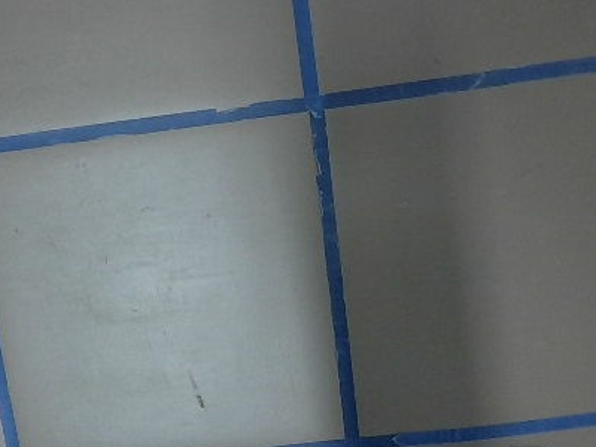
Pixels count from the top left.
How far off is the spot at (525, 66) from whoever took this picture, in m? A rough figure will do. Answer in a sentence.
The spot at (525, 66) lies at roughly 0.45 m from the camera.
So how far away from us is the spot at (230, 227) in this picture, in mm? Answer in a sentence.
The spot at (230, 227) appears at a camera distance of 459 mm.
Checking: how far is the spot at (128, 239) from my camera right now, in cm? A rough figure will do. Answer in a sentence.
The camera is separated from the spot at (128, 239) by 46 cm.
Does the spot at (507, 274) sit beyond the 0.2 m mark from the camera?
yes
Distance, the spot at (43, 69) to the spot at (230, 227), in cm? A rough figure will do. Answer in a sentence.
The spot at (43, 69) and the spot at (230, 227) are 16 cm apart.
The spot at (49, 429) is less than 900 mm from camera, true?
yes
